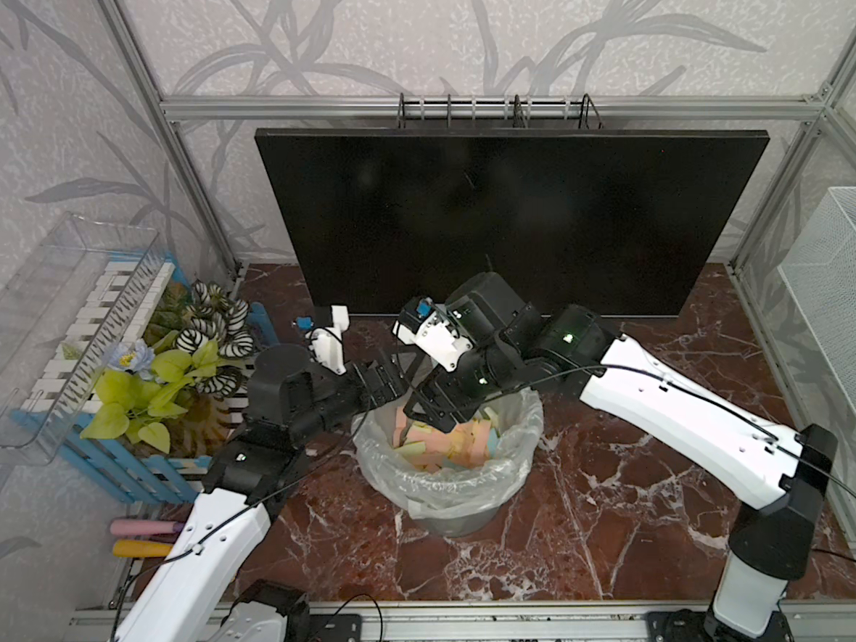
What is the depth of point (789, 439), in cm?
45.7
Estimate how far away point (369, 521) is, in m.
0.868
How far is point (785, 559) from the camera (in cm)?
46.2
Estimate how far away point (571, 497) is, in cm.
88.9
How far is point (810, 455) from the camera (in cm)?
44.8
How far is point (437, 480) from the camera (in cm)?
62.8
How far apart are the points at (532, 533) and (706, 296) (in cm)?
66.2
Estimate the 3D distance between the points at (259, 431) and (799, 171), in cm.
107.7
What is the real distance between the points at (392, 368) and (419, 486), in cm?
14.2
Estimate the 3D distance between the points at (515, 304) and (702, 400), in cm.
19.5
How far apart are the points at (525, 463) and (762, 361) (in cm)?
64.5
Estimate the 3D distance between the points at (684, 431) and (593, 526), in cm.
46.5
